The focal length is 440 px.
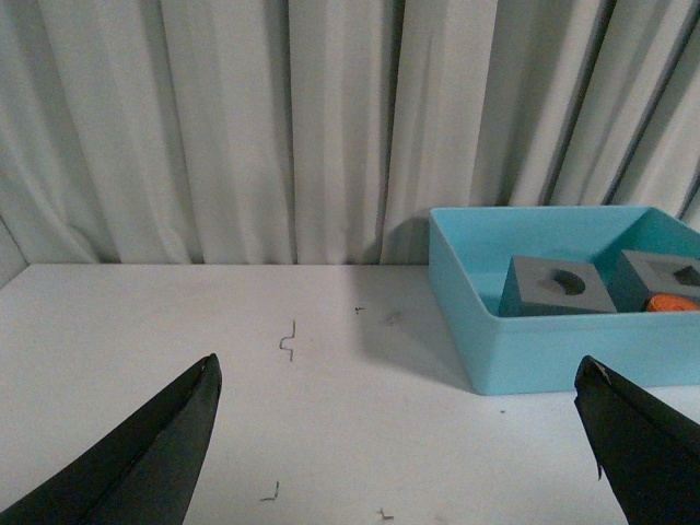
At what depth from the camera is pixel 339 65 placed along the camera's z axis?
474mm

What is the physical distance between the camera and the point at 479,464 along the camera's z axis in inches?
14.47

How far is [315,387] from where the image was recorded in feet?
1.44

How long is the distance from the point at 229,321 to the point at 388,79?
338mm

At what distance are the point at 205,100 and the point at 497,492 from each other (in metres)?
0.48

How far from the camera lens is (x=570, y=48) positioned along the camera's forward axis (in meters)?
0.48

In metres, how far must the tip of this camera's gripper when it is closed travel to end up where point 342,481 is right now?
0.29

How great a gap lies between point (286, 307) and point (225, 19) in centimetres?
32.7

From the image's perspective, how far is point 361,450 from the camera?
1.241 ft

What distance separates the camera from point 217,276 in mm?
608

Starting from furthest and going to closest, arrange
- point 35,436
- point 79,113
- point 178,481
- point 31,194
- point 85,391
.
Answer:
point 31,194, point 79,113, point 85,391, point 35,436, point 178,481

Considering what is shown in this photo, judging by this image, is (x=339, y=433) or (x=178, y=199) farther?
(x=178, y=199)

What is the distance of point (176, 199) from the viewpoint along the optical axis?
57.3 cm

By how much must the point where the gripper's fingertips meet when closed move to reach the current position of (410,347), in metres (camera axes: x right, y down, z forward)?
(0.060, 0.067, 0.392)

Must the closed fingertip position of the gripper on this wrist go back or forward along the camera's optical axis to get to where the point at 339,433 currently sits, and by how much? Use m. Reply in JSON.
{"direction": "forward", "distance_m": 0.291}

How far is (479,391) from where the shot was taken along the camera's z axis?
0.43 metres

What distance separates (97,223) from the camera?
0.59m

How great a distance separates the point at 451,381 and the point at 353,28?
382 millimetres

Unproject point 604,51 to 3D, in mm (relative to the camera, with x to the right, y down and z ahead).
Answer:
(292, -249, 496)

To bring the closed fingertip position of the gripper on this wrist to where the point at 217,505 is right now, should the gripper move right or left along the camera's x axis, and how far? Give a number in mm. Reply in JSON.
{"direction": "left", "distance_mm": 111}

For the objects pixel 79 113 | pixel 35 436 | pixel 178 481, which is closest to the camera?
pixel 178 481

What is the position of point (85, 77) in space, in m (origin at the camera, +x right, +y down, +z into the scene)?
(-0.285, -0.208, 0.468)

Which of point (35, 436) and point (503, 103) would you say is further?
point (503, 103)

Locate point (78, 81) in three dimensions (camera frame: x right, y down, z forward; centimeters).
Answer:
(-29.5, -20.4, 46.9)

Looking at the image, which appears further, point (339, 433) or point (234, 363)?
point (234, 363)

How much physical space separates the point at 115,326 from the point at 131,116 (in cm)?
24.4

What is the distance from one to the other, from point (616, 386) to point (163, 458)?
87 millimetres
